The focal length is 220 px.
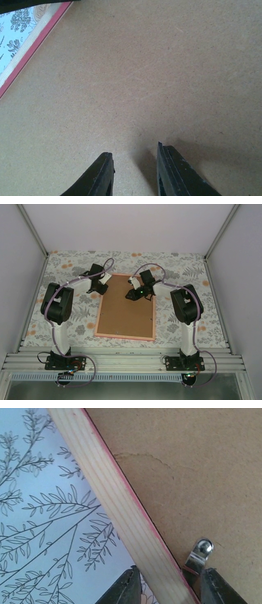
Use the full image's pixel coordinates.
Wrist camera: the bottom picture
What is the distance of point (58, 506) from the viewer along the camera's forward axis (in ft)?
0.413

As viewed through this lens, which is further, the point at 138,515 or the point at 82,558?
the point at 82,558

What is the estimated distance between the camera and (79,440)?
0.104m

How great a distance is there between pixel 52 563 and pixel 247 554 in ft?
0.332

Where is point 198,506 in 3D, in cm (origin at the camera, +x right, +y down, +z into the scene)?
(3.4, 0.0, 10.7)

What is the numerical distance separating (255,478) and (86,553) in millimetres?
95

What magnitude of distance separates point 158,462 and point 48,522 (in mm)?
67

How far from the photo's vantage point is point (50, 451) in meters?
0.127

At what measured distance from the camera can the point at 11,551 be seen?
132mm

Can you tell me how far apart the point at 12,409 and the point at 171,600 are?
0.132m

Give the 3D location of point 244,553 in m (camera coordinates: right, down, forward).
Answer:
(0.055, 0.023, 0.100)

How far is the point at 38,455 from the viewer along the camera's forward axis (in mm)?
129

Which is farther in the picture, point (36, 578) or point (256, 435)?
point (36, 578)

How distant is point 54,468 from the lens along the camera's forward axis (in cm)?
12.7

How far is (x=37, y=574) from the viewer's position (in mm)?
129

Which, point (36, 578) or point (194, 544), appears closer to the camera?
point (194, 544)

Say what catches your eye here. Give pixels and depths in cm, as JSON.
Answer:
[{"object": "pale wooden rail", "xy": [101, 481], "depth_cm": 10.2}, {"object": "small metal clip", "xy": [199, 552], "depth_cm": 10.7}]

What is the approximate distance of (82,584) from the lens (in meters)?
0.122
